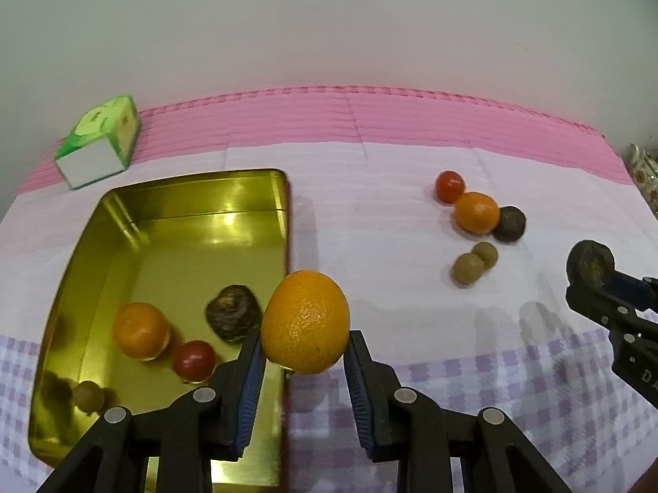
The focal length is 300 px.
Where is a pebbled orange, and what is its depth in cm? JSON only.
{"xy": [305, 326], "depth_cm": 9.9}
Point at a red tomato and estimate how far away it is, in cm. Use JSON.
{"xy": [449, 185], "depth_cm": 24.9}
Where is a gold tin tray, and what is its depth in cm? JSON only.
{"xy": [161, 243], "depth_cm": 25.1}
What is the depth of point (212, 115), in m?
0.381
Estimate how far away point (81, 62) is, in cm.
31.9
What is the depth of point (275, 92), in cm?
40.4
